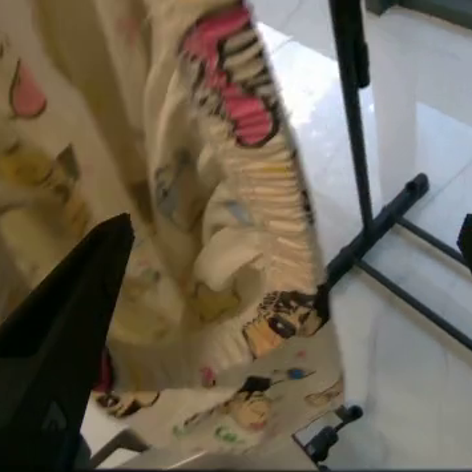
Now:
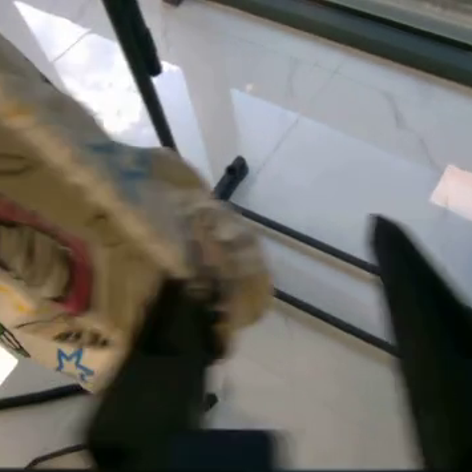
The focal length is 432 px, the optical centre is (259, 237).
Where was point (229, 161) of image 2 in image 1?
[410, 177]
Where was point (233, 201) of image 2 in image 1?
[406, 217]
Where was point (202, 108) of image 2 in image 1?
[389, 120]
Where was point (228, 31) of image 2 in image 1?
[428, 42]
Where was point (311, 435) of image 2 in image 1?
out of view
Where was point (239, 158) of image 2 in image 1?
[422, 176]
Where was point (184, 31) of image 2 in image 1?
[382, 41]
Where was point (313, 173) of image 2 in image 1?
out of view
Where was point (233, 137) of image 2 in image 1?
[417, 153]
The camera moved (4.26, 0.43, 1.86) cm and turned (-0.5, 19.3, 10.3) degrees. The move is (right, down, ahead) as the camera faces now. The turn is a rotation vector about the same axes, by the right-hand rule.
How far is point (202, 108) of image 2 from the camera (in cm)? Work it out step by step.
Match in image 1: (389, 120)
Lens distortion: small
With the camera's turn undone = (389, 120) rotated by (0.5, -19.3, -10.3) degrees = (218, 112)
Disparity in x = 218 - 202 = 16 px
Pixels from centre = 218 - 259 = -41 px
Depth = (focal length * move right - pixels from centre * move ahead) / disparity = (432 * 4.26 - (-41) * 1.86) / 16 = (1840.32 - (-76.26)) / 16 = 1916.58 / 16 = 119.8 cm
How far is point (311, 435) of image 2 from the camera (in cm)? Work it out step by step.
Match in image 1: out of view, so can't triangulate
Depth by eye ~ 77.6 cm
